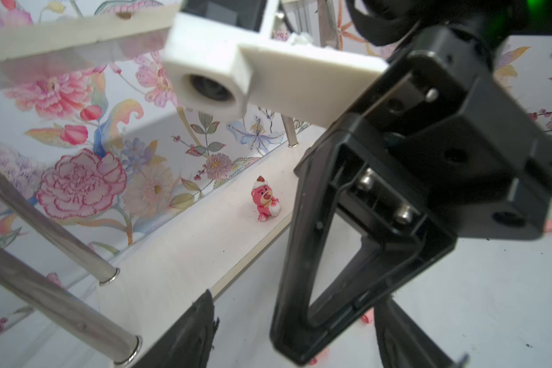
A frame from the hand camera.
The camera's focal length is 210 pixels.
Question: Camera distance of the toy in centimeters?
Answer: Approximately 36.3 cm

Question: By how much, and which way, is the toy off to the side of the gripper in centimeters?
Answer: 3.9 cm left

